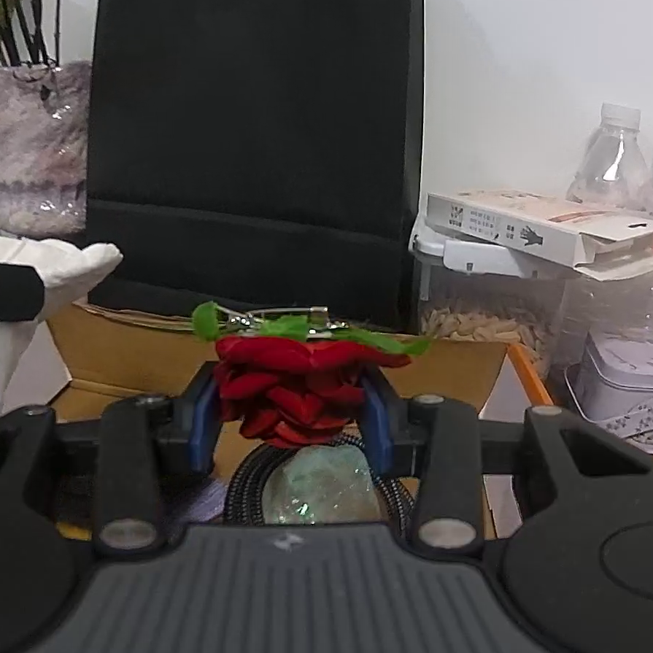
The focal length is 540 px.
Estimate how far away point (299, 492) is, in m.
0.215
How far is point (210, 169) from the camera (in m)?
0.379
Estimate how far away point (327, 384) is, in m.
0.121
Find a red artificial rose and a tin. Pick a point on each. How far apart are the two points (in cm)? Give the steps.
Red artificial rose: at (289, 387), depth ≈ 12.1 cm
Tin: at (646, 391), depth ≈ 28.5 cm
Gap across the image ≈ 23.6 cm
Depth gap = 28.5 - 12.1 = 16.4 cm
Straight-line distance = √(gap across the image² + depth gap²) = √(23.6² + 16.4²) = 28.7 cm
